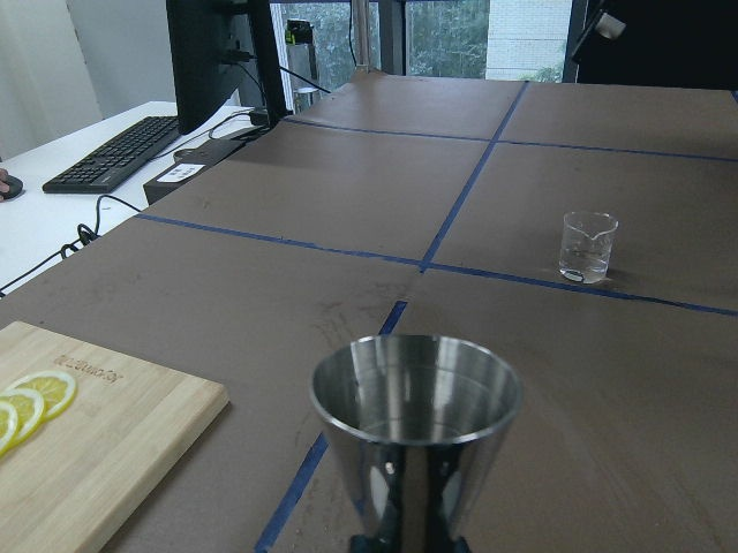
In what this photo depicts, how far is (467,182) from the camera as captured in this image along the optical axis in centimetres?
74.5

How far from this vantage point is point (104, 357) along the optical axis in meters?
0.443

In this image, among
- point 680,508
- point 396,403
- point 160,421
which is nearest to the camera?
point 396,403

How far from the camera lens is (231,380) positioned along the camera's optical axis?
1.436ft

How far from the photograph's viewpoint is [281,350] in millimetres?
466

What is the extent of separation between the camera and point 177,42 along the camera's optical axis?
803 millimetres

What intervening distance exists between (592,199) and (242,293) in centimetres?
44.9

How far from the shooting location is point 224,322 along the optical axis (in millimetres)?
504

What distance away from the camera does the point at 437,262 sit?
575mm

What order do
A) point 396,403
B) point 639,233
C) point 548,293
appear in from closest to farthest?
point 396,403 → point 548,293 → point 639,233

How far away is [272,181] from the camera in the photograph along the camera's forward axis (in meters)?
0.781

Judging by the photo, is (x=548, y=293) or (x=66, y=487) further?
(x=548, y=293)

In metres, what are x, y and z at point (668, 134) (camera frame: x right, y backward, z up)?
(0.483, -0.866, 0.236)

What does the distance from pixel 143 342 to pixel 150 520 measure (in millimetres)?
188

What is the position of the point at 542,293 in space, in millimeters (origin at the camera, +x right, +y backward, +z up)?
(167, -518, -13)

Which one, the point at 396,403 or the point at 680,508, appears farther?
the point at 680,508

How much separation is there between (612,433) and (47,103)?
244.3 centimetres

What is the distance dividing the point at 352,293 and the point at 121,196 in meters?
0.669

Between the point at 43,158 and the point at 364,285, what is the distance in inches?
40.85

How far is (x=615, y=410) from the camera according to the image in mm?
391

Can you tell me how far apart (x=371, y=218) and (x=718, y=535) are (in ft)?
1.539

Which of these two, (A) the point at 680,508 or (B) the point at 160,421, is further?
(B) the point at 160,421

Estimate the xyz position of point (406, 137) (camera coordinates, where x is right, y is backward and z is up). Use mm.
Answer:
(63, -912, 242)
